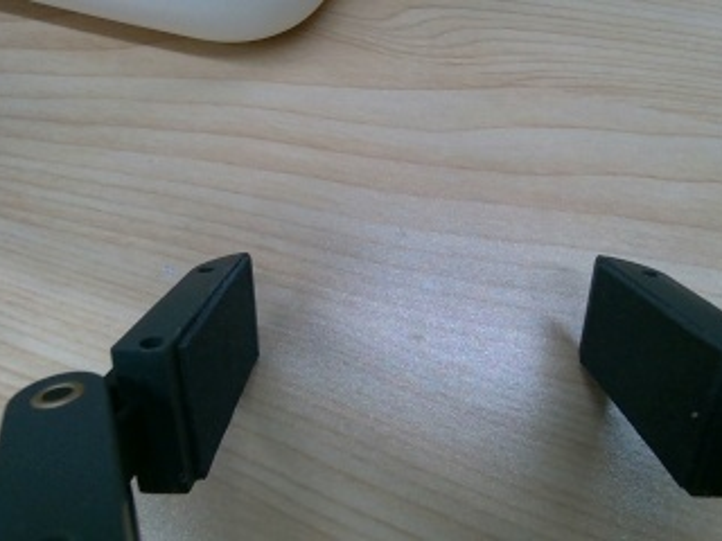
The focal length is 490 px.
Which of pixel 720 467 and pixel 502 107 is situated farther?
pixel 502 107

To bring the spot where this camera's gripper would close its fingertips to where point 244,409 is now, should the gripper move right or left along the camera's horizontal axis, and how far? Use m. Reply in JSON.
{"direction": "left", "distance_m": 0.036}

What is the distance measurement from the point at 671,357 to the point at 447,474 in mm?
45

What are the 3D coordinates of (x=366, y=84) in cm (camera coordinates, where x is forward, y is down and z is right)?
(14.2, -5.4, 0.2)

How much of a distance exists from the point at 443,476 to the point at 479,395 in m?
0.02

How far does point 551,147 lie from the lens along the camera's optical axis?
129 mm

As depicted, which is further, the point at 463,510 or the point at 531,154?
the point at 531,154

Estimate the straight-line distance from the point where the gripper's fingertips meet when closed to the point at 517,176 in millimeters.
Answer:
43

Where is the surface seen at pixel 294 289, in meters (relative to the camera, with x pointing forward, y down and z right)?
(0.111, 0.004, -0.015)

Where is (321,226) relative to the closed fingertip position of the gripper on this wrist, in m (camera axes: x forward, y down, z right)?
(0.007, -0.017, -0.023)

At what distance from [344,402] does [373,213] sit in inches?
1.83

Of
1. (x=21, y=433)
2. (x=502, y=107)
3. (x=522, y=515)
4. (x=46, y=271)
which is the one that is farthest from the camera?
(x=502, y=107)

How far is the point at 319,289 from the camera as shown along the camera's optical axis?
0.363ft

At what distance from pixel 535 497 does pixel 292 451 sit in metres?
0.05

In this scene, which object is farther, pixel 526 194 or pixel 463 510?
pixel 526 194

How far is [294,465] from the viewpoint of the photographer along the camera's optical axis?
93 mm

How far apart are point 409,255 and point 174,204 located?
0.06 meters

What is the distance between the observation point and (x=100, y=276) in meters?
0.12

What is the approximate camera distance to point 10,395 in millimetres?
102

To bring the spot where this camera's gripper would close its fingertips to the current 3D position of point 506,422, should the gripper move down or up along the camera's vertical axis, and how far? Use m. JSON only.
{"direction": "down", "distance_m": 0.023}

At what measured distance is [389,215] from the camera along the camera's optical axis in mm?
119

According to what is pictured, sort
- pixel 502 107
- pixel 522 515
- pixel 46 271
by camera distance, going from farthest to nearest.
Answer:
1. pixel 502 107
2. pixel 46 271
3. pixel 522 515

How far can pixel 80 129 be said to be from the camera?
136 mm

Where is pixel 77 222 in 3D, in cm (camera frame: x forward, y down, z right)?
(12.2, -1.2, -6.9)

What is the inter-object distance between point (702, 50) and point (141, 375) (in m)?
0.18

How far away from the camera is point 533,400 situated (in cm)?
9.6

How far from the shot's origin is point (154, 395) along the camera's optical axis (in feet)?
0.21
